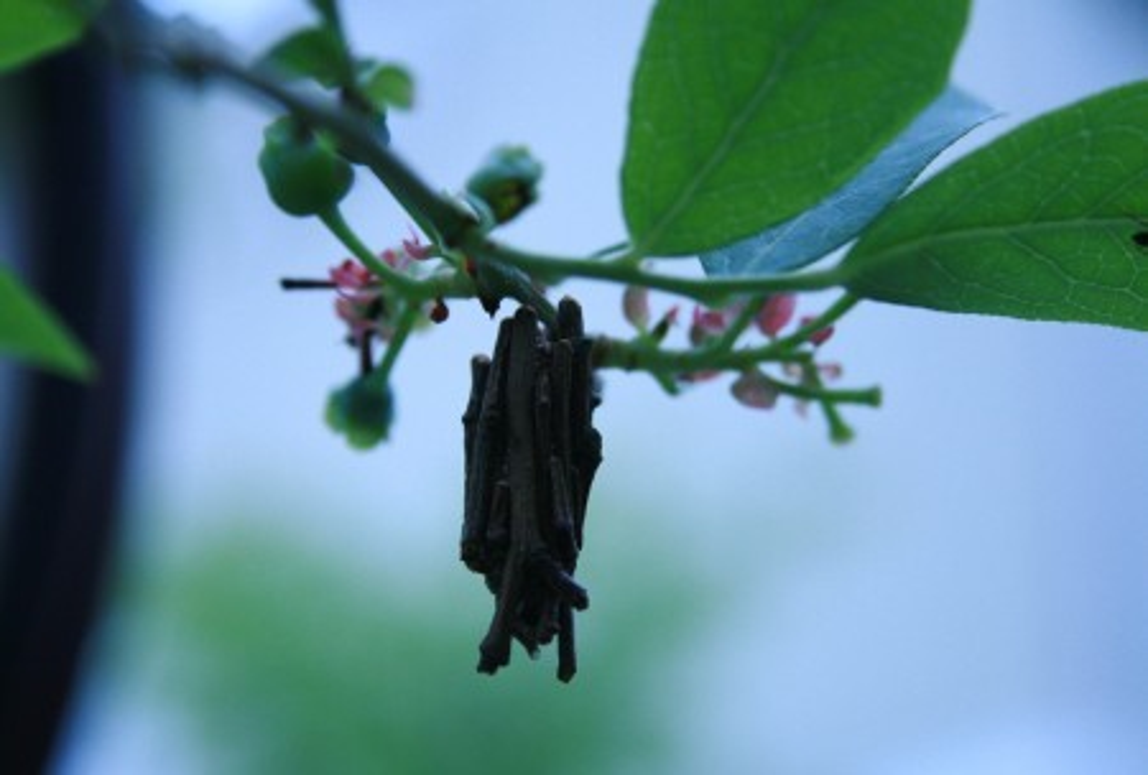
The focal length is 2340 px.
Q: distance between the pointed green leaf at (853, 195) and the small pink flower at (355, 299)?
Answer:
Close to 3.8 cm.
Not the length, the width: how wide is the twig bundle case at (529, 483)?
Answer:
roughly 0.8 cm
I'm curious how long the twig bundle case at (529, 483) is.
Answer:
2.3 cm, roughly.
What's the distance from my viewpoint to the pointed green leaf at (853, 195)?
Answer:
About 16.9 cm from the camera.
